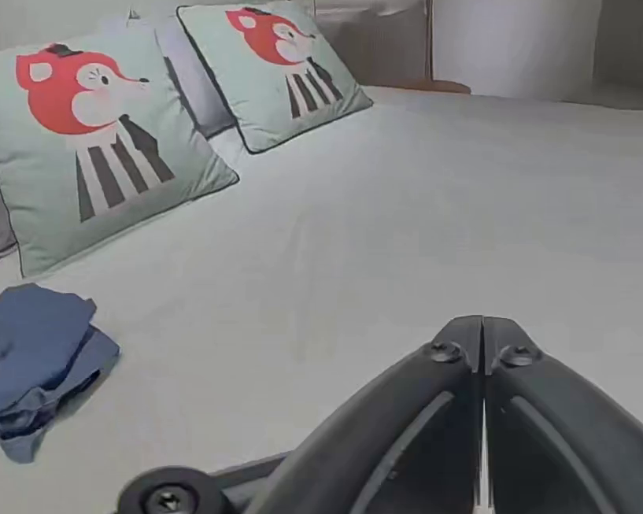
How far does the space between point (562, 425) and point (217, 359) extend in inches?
17.00

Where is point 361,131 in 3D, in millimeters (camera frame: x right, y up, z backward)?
(88, 287, -1013)

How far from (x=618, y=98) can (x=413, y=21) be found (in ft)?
4.78

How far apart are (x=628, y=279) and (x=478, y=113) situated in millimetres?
719

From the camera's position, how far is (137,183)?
0.70 meters

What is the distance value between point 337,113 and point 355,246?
0.58m

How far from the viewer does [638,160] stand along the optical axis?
2.207 ft

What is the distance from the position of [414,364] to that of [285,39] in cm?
109.6

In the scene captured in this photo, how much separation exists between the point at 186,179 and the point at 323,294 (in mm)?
369

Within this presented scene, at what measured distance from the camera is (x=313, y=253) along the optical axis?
23.99 inches

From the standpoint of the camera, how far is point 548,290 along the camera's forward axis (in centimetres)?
45.4

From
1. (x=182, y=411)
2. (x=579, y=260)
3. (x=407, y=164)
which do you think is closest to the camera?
(x=182, y=411)

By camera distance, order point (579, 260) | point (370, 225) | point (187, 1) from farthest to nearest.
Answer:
point (187, 1)
point (370, 225)
point (579, 260)

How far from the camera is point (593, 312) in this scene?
1.334ft

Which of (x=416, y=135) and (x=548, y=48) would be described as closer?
(x=416, y=135)

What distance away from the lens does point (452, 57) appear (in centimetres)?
256.4

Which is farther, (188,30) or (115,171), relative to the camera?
(188,30)

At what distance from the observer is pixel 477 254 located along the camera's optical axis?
53.9cm

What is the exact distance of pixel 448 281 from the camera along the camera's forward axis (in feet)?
1.67

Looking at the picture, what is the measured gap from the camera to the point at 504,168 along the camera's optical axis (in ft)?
2.42

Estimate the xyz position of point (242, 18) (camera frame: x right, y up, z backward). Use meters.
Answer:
(-0.225, 0.547, -0.992)

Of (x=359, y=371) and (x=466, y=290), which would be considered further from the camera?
(x=466, y=290)

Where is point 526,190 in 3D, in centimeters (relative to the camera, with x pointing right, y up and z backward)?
(32.5, 10.1, -65.9)
